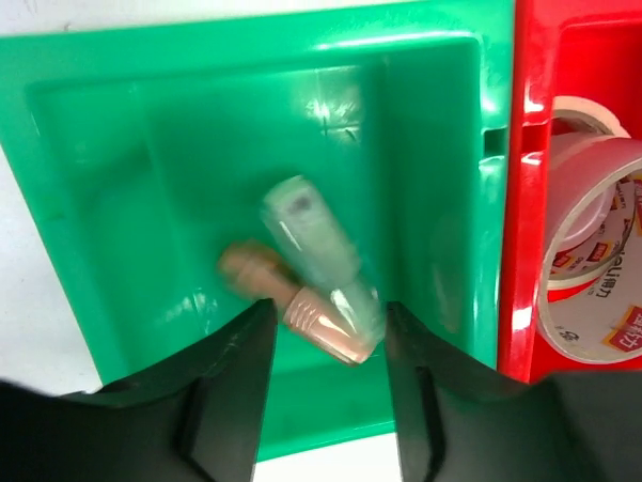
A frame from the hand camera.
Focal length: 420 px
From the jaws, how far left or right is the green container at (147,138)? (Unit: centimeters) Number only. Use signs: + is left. +7.0
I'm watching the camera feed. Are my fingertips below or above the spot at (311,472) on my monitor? Above.
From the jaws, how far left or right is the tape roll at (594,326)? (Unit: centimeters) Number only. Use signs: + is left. -11.3
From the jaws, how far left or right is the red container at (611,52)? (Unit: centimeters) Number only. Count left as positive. -12.0
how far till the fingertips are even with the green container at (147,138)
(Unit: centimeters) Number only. 5.6
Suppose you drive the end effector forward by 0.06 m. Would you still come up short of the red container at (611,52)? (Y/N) Y.
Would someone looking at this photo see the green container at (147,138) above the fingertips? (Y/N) Y.
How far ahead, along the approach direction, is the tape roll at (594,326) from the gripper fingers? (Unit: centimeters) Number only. 0.9
